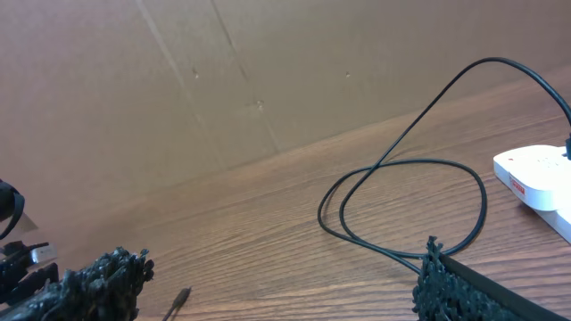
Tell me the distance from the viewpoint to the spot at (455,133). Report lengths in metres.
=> ~0.457 m
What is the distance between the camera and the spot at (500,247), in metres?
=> ~0.266 m
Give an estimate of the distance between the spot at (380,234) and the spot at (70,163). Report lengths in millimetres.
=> ~799 mm
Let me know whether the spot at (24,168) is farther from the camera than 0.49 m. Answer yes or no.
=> Yes
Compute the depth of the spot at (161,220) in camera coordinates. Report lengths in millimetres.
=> ~600 mm
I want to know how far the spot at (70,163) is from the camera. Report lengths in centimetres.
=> ~75.9 cm
